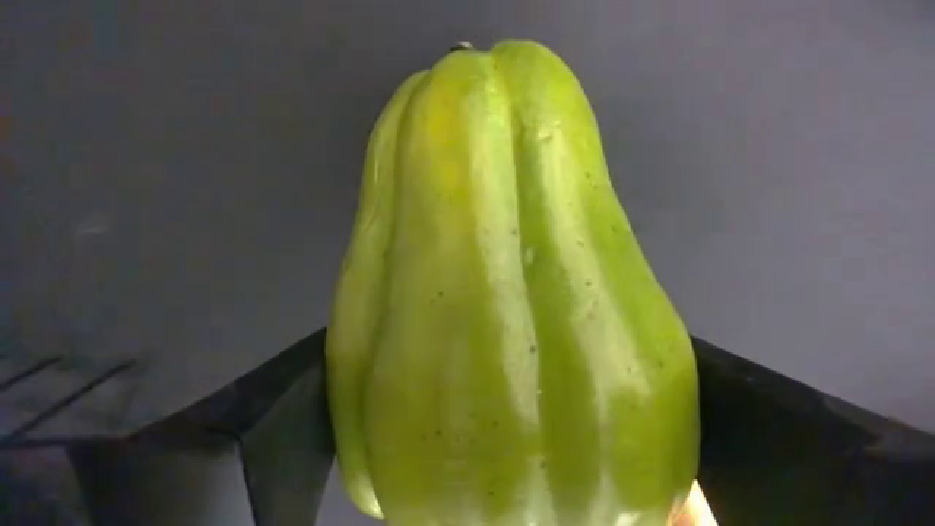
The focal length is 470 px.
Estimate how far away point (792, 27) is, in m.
0.139
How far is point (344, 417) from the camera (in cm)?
8.3
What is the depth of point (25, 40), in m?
0.152
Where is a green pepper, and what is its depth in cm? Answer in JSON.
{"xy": [510, 292], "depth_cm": 7.5}
